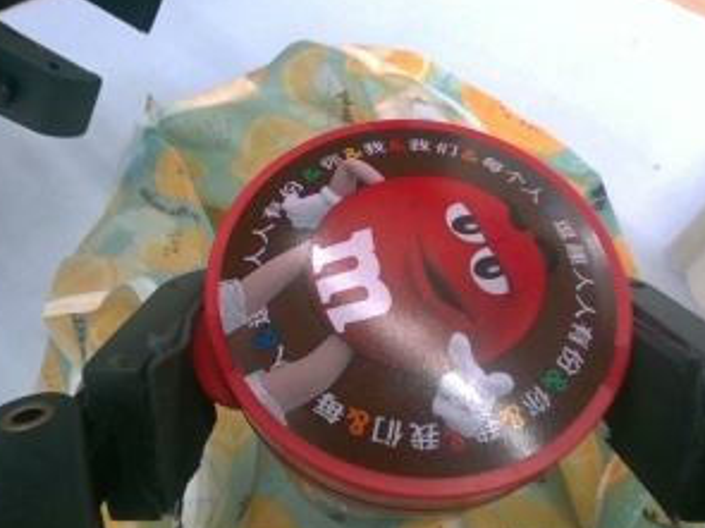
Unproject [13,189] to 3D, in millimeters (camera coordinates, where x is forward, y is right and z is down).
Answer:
(266, -174, -38)

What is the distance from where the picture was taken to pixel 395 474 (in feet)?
0.211

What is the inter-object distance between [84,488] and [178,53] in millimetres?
315

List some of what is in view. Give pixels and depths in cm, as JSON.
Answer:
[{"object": "cloth bag", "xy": [244, 139], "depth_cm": 23.7}, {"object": "jar", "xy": [412, 309], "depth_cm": 7.6}]

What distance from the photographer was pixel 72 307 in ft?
0.555

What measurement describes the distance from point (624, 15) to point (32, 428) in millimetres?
387

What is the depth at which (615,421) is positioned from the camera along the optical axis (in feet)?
0.280

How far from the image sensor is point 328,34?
1.064ft

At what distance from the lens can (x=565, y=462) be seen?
0.547ft

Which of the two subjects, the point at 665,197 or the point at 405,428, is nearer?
the point at 405,428

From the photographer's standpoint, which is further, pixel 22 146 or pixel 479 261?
pixel 22 146

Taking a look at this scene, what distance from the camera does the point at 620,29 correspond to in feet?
1.062

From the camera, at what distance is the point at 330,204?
0.280 ft

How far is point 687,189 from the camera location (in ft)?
0.847

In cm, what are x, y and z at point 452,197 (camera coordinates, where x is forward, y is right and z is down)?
(8.6, 1.7, -1.1)

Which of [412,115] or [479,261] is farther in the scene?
[412,115]

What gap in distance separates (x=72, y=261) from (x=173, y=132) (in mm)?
83

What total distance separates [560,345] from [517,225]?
2.1cm
